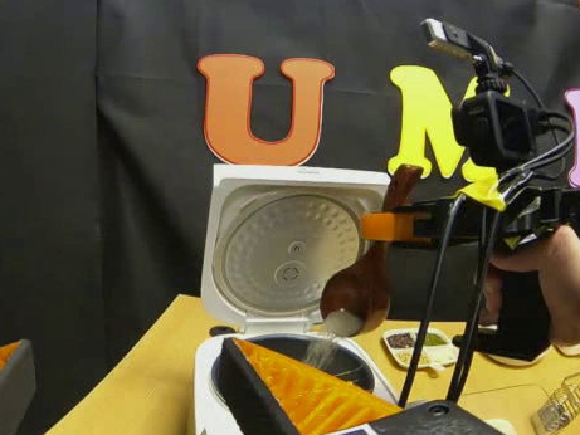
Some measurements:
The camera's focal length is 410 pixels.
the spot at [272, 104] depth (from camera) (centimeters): 87.1
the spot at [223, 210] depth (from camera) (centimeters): 42.9
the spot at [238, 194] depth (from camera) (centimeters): 42.3
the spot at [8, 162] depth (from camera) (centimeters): 59.4
